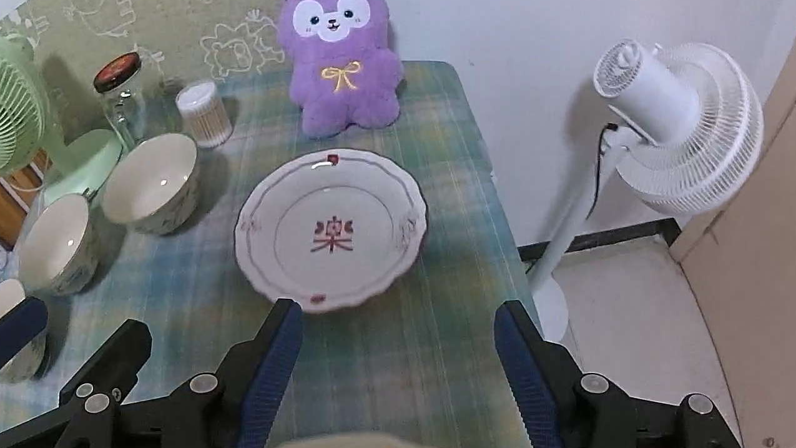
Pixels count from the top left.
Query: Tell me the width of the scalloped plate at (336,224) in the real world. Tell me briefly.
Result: roughly 17.6 centimetres
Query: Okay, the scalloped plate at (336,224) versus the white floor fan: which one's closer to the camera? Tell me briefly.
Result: The scalloped plate is in front.
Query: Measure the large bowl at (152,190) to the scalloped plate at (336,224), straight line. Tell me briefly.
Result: About 22.9 centimetres.
